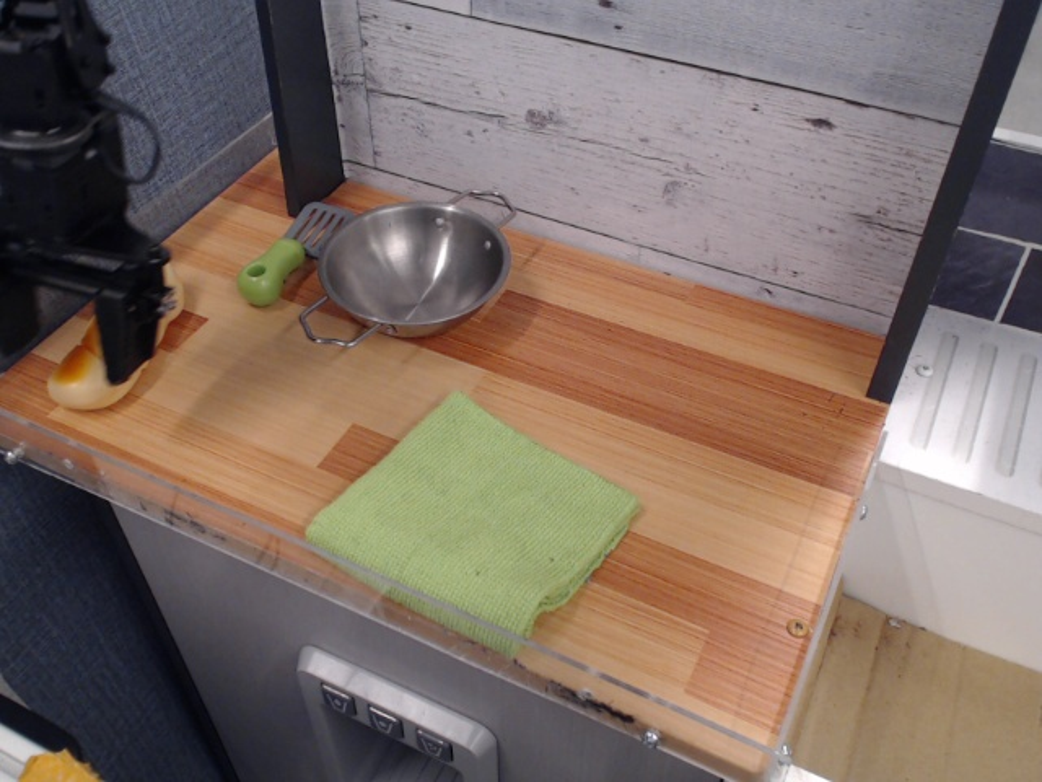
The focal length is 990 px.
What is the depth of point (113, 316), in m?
0.404
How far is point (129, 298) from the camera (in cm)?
40.3
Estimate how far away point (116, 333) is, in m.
0.409
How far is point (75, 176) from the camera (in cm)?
39.0
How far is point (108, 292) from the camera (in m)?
0.399
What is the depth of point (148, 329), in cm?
43.5
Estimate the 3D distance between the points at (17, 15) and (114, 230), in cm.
8.6
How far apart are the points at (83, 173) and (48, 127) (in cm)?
2.7
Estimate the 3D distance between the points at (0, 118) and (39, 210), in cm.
3.7
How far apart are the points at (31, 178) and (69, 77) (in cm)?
4.1
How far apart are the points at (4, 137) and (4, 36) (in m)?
0.035
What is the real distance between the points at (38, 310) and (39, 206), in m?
0.080
